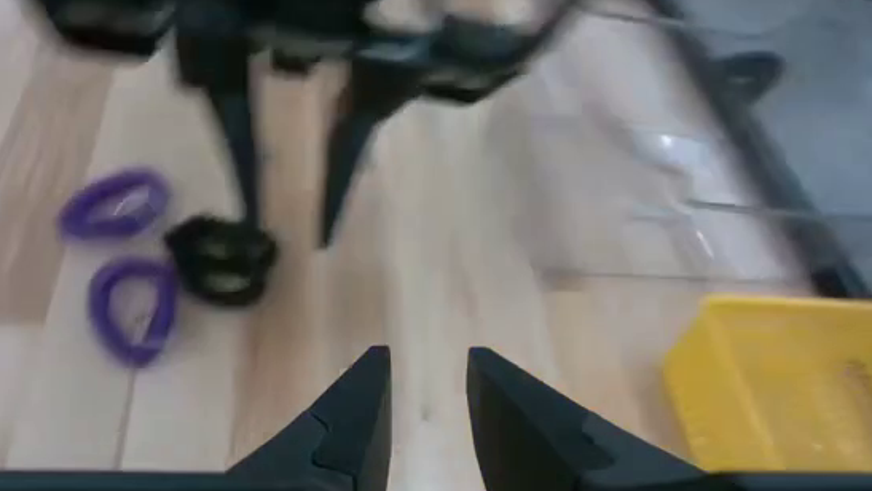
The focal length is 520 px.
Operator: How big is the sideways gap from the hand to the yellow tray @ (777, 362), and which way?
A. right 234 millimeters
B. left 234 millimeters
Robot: A
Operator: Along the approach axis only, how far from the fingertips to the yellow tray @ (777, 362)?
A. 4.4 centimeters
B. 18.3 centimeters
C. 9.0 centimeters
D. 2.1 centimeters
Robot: B
